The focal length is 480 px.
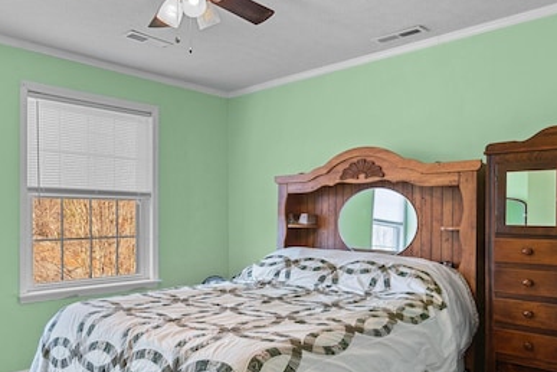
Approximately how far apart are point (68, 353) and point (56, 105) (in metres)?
2.15

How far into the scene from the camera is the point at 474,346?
328cm

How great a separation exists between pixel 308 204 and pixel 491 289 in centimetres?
187

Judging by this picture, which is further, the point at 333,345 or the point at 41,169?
the point at 41,169

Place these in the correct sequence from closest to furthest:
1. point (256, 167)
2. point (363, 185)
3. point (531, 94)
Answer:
point (531, 94) < point (363, 185) < point (256, 167)

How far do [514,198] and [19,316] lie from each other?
345cm

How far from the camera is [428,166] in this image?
11.6 ft

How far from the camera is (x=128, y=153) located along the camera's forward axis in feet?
13.9

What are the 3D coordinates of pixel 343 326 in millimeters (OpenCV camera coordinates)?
(297, 653, 2236)

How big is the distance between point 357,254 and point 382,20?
163 centimetres

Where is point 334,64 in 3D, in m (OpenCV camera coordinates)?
(0.47, -1.04, 4.28)

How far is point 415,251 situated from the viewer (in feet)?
12.3

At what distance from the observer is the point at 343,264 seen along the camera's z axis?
3.44m

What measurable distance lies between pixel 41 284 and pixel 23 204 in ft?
2.13

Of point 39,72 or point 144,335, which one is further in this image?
point 39,72

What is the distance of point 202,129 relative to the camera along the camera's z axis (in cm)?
485

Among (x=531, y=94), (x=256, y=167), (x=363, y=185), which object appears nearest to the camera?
(x=531, y=94)

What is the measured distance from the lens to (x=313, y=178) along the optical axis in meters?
4.12

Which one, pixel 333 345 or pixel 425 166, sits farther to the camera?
pixel 425 166

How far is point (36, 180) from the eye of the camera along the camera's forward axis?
3598mm

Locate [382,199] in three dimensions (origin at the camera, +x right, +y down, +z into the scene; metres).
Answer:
(0.81, 0.12, 3.92)

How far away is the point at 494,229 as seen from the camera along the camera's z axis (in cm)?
289

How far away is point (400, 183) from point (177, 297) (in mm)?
1971
